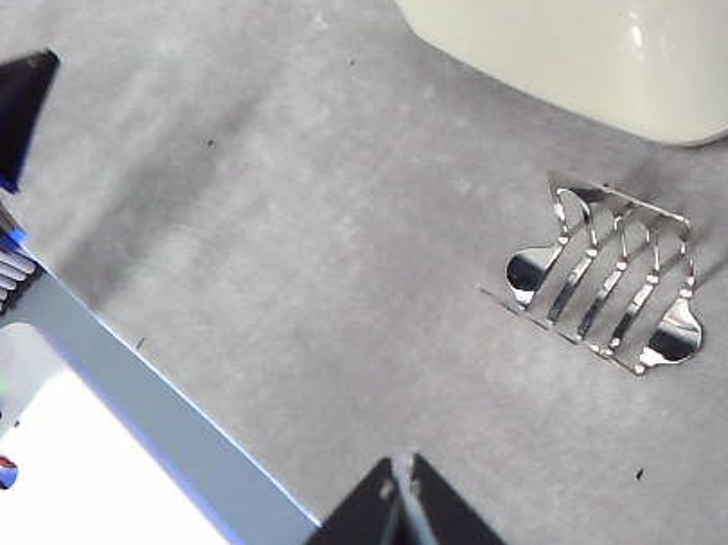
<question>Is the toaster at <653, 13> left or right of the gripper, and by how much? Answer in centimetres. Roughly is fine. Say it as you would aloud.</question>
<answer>Right by ten centimetres</answer>
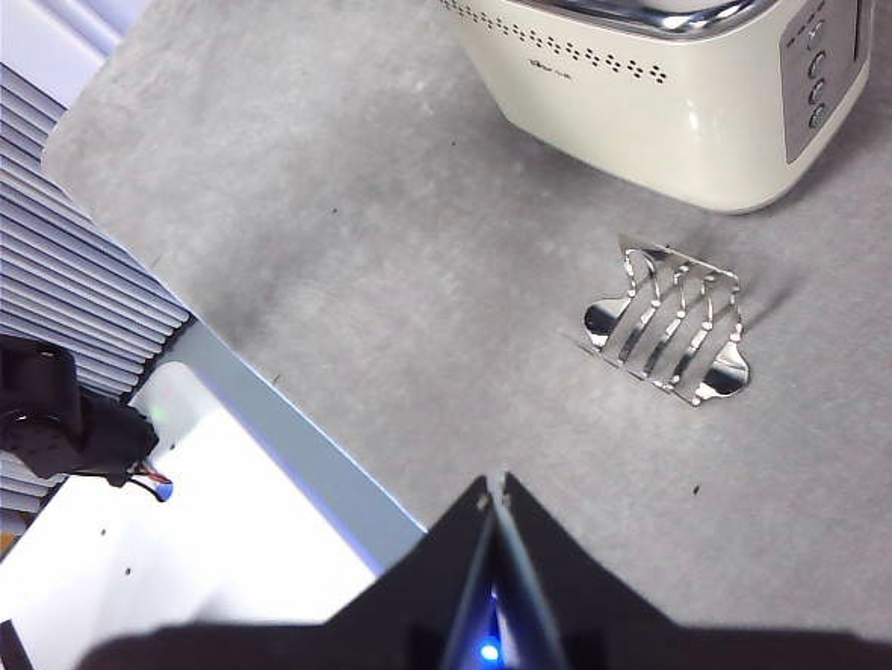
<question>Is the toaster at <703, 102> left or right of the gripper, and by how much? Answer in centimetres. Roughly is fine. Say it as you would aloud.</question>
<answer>Right by ten centimetres</answer>
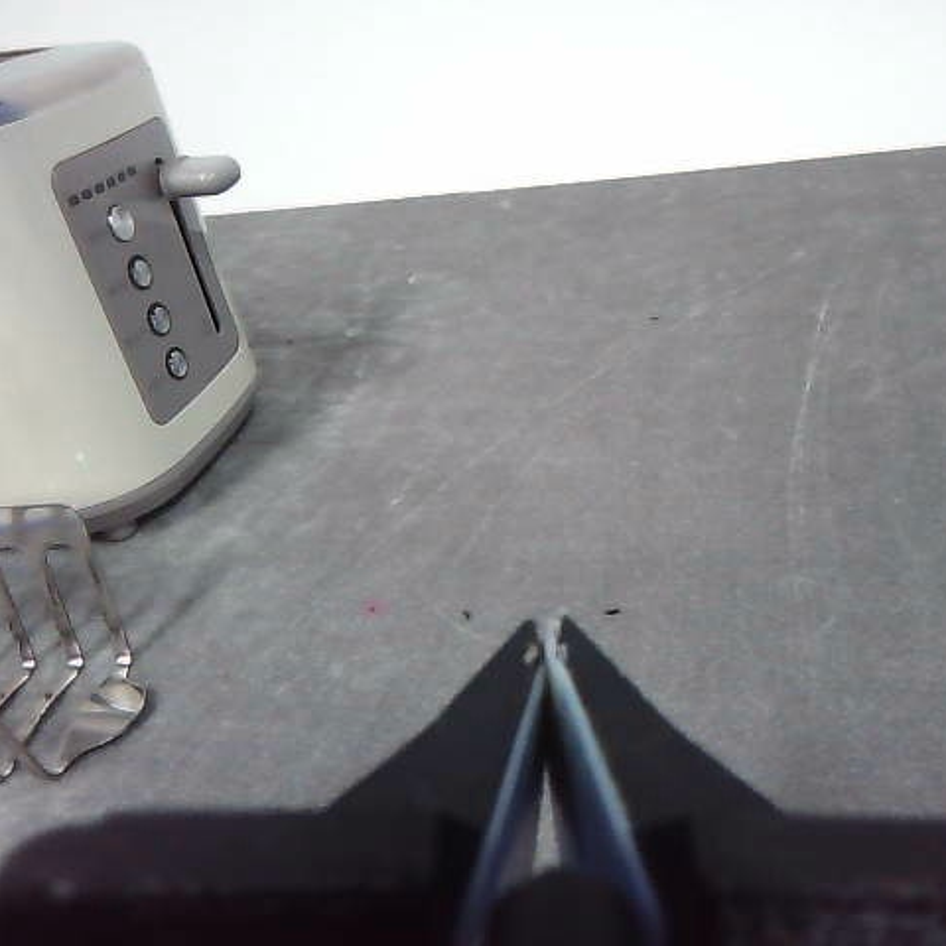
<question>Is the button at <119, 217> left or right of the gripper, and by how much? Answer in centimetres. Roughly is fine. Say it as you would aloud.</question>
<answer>Left by seventeen centimetres</answer>
